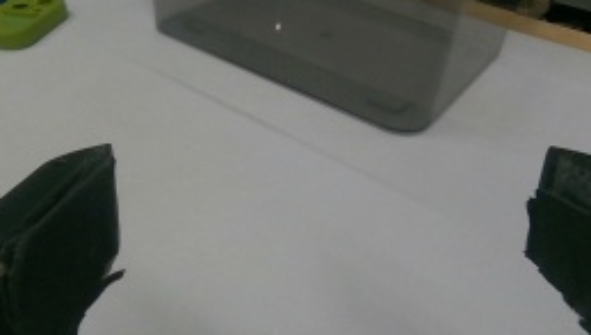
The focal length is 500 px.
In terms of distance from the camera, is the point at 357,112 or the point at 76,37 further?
the point at 76,37

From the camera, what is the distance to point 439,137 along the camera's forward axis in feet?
0.947

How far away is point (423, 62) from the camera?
10.16 inches

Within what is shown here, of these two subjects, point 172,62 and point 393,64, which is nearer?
point 393,64

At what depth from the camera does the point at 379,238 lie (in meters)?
0.226

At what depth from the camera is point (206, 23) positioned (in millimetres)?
332

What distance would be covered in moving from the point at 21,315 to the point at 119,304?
0.136 metres

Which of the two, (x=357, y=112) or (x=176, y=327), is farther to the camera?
(x=357, y=112)

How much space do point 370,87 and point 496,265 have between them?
0.376 ft

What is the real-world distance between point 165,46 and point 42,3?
0.368 ft

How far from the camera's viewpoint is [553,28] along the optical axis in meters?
0.468

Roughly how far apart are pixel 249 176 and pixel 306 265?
0.061 m

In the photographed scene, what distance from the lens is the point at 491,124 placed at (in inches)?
11.96

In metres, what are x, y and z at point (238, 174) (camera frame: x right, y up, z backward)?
(-0.029, -0.003, -0.251)

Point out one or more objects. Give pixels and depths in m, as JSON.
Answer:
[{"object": "box", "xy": [338, 10], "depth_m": 0.266}]

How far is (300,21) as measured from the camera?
0.934 ft

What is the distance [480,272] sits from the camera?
0.706ft

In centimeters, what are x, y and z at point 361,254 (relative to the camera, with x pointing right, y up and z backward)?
(2.8, -3.7, -21.8)
